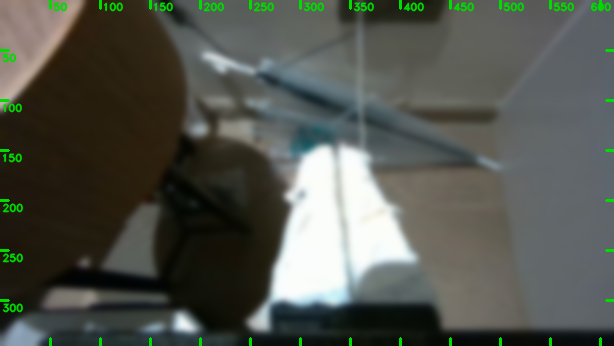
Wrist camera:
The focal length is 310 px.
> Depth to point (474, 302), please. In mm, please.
650 millimetres
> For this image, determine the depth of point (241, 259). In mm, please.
708 millimetres
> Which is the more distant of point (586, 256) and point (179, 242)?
point (179, 242)
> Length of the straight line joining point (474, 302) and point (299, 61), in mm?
628 millimetres
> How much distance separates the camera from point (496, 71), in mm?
637 millimetres
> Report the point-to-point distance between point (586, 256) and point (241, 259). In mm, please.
631 millimetres
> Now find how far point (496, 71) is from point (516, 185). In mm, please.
248 millimetres
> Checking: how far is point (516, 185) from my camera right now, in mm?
669 millimetres
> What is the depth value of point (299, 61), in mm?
644 millimetres
